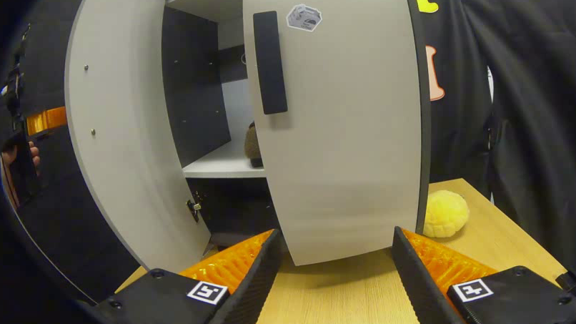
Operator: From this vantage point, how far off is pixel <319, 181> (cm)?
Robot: ~32.8 cm.
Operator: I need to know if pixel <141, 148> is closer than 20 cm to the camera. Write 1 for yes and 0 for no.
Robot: 0
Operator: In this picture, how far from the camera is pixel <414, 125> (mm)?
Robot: ~298 mm.
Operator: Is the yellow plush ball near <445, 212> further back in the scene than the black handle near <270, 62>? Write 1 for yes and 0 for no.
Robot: 1
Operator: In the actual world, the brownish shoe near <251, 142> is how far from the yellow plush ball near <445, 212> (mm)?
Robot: ~541 mm.
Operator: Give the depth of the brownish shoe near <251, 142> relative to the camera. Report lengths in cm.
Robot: ~44.1 cm.
